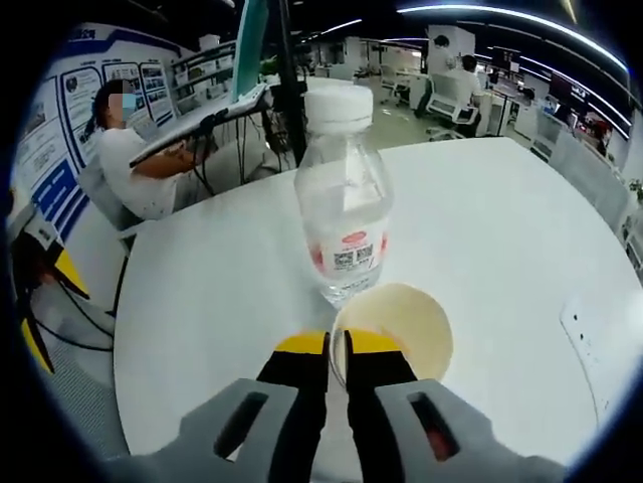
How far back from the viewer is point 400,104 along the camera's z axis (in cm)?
357.8

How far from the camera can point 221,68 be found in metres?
2.712

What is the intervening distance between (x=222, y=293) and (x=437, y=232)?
10.53 inches

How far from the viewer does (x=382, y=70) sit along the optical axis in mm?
3489

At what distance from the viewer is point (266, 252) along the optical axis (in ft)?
0.804

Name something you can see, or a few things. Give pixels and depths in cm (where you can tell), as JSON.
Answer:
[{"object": "water bottle", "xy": [345, 206]}, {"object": "paper cup", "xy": [397, 327], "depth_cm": 12.0}]

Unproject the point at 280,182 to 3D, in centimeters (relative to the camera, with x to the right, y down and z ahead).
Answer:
(-8.8, -9.0, 34.7)

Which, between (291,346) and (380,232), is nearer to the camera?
(291,346)

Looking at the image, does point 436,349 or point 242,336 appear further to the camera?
point 242,336

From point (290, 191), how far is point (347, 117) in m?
0.256

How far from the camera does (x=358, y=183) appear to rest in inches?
3.95

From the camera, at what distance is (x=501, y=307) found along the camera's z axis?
6.54 inches

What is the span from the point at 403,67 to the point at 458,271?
15.765 ft

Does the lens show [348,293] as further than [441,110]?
No

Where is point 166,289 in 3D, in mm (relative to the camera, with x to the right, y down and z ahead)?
(-218, 71, 209)

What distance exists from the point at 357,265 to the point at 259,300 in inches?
4.84

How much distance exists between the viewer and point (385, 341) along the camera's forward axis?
89 mm

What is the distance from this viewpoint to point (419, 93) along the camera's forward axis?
2.822 m
